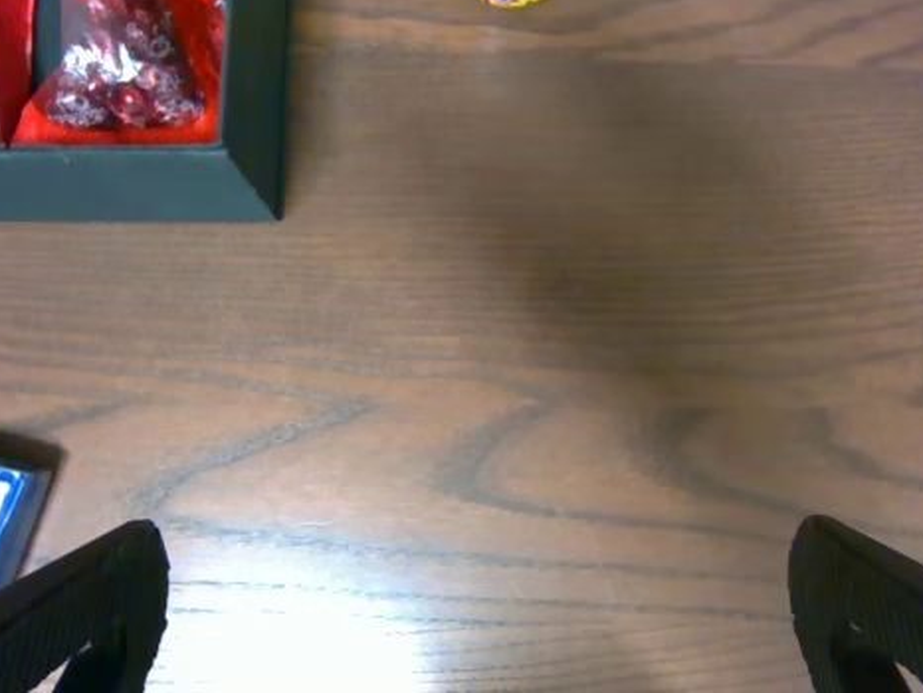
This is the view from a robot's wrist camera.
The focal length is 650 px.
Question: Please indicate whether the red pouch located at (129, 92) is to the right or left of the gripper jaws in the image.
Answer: left

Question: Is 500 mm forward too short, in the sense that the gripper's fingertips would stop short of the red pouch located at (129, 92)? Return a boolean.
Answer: false

